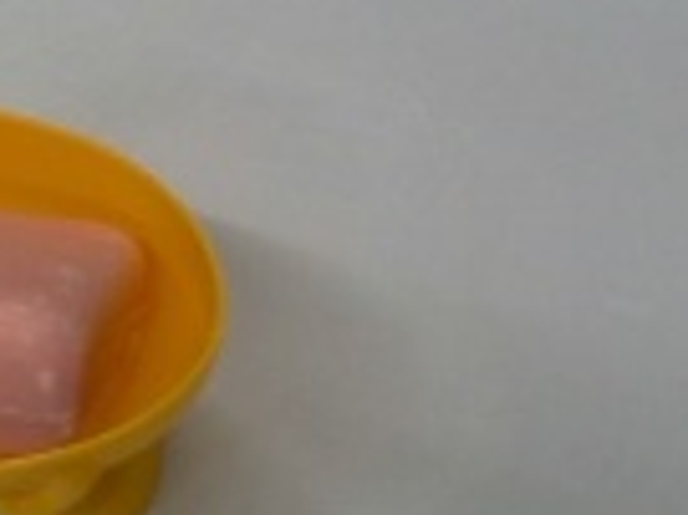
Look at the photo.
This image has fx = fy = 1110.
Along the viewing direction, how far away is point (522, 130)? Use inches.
10.7

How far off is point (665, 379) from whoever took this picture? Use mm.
235

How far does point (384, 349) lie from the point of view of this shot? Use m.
0.242

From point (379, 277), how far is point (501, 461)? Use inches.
2.0

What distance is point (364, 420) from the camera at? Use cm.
23.3

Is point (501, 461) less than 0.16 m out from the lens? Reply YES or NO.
NO.

